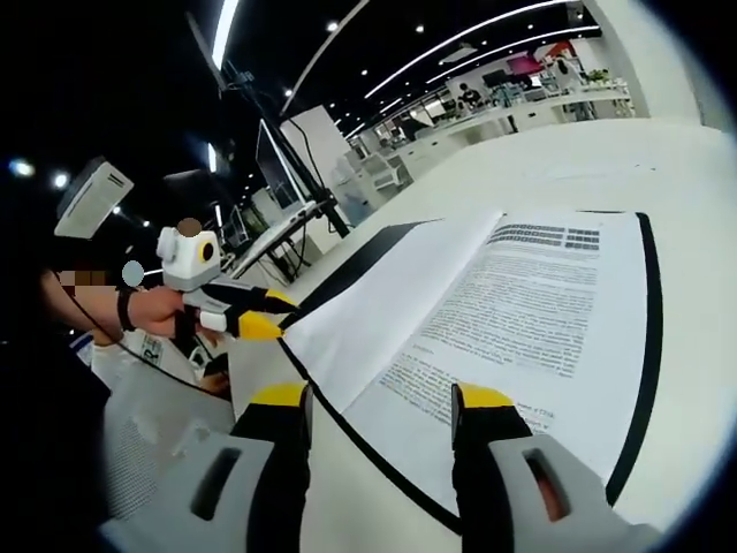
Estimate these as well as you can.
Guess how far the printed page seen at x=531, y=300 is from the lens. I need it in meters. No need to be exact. around 0.16 m
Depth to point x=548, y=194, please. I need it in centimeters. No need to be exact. around 27 cm
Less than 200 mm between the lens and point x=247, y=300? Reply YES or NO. NO
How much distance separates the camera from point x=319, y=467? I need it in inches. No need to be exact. around 6 in
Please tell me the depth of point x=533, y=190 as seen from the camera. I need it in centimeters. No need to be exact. around 31 cm
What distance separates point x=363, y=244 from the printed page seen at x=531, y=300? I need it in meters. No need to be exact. around 0.39 m
